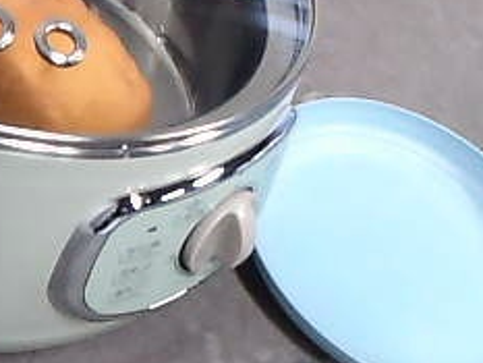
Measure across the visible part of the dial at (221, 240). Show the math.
True span ≈ 3.4 cm
Endpoints: (190, 272), (253, 209)
Span in pixels = √((253 − 190)² + (272 − 209)²) = 89 px
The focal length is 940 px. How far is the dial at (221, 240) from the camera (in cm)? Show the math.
Distance = focal length × true span ÷ span in pixels = 940 × 3.4 ÷ 89 = 35.9 cm
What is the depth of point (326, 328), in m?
0.458
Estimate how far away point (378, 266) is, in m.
0.501
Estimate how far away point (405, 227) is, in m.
0.529
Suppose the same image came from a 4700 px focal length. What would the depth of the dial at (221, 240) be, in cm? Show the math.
Distance = focal length × true span ÷ span in pixels = 4700 × 3.4 ÷ 89 = 179.6 cm
